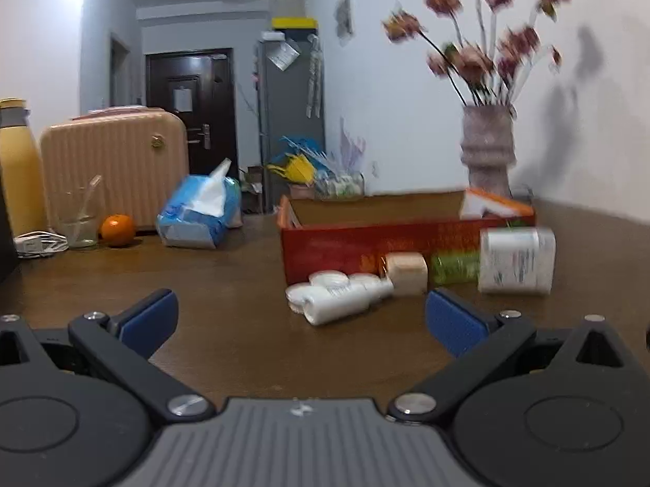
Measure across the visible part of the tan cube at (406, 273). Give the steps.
Actual size: about 4.7 cm
Opposite edges: (385, 276), (428, 272)
Apparent size = sqrt((428 - 385)^2 + (276 - 272)^2) = 43 px
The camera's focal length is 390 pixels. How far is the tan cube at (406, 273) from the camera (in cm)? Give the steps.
Distance from the camera = focal length * actual size / apparent size = 390 * 4.7 / 43 = 42.6 cm
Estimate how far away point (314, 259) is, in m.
0.441
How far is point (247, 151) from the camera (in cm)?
508.4
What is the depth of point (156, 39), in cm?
464.5
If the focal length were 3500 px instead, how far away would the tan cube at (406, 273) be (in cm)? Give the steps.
Distance from the camera = focal length * actual size / apparent size = 3500 * 4.7 / 43 = 382.6 cm
